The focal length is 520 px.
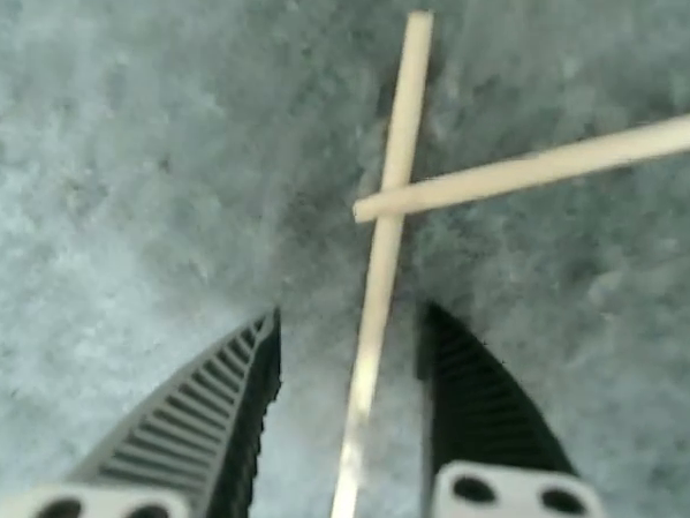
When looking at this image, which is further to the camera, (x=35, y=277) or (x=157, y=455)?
(x=35, y=277)

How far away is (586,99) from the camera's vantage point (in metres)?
0.10

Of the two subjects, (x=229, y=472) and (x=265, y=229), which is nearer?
(x=229, y=472)

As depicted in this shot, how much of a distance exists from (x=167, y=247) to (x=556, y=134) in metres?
0.09

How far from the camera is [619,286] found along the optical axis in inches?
4.63

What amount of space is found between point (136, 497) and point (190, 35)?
83 millimetres

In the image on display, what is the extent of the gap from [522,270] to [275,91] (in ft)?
0.21

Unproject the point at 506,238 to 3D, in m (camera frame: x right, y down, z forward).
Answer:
(0.035, -0.004, 0.114)

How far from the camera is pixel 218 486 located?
80 millimetres

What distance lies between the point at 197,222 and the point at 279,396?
0.165 feet

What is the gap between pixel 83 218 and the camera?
12.1 centimetres

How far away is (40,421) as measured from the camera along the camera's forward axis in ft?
0.48

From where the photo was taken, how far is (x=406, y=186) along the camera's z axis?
10.9 centimetres

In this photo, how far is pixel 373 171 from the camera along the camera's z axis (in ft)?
0.37

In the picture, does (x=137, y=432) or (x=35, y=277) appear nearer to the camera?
(x=137, y=432)

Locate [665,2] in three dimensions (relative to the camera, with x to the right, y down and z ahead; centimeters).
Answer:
(5.8, -4.6, 9.6)

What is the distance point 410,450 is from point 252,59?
102 millimetres

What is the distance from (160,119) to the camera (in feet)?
0.36

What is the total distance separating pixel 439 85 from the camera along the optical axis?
10.4 cm

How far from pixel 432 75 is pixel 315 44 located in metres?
0.02

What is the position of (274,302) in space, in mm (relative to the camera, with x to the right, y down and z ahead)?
(-17, 11, 126)
